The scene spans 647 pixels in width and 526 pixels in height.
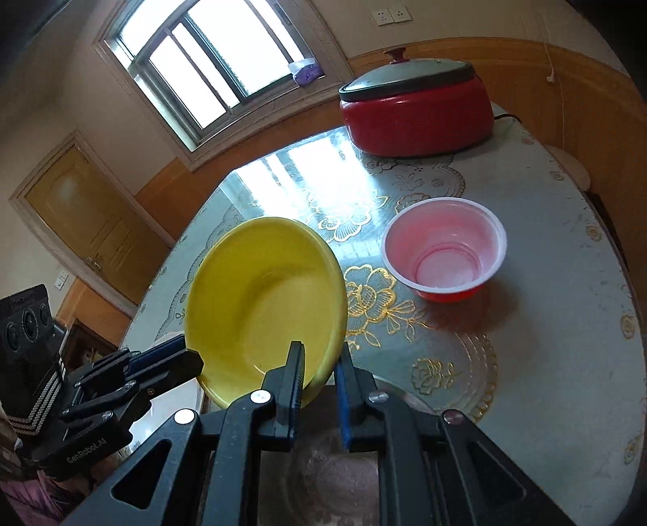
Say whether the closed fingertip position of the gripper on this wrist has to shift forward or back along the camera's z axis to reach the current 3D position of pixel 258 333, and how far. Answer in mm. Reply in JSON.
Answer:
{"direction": "forward", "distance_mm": 43}

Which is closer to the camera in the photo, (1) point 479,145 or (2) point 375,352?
(2) point 375,352

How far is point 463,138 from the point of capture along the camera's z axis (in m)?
0.319

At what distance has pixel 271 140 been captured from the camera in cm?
132.9

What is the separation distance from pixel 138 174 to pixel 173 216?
59.8cm

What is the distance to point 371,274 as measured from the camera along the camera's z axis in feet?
0.934

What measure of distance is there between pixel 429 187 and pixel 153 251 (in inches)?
113.72

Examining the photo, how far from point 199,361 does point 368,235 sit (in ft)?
0.856

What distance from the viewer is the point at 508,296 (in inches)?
7.47

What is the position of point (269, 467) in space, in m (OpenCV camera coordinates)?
(-0.048, 0.183, 0.193)

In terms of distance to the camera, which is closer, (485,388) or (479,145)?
(485,388)

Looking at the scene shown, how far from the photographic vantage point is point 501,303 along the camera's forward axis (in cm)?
19.0

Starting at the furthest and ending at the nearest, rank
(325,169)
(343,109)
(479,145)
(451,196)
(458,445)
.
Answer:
(325,169) > (343,109) > (479,145) > (451,196) > (458,445)

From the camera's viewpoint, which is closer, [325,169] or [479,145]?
[479,145]

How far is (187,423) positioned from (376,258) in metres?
0.270

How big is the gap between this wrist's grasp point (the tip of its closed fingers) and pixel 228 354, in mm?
76

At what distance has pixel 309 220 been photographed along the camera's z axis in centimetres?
41.0

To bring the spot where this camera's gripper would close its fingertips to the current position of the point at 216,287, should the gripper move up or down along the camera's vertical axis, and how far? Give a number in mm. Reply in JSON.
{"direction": "up", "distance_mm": 33}

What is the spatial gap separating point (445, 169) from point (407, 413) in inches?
15.46

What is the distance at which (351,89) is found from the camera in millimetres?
361

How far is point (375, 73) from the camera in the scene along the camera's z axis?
357 millimetres

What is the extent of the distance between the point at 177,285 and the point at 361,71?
123.5 cm

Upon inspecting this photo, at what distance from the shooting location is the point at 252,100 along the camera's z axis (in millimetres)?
1220

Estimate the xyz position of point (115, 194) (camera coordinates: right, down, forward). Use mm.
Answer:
(-2223, -962, 1921)

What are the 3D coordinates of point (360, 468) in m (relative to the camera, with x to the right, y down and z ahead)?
(0.035, 0.156, 0.164)

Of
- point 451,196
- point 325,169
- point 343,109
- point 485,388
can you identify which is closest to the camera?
point 485,388

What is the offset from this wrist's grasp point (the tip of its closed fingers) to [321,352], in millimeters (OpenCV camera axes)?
(0, 4, 9)
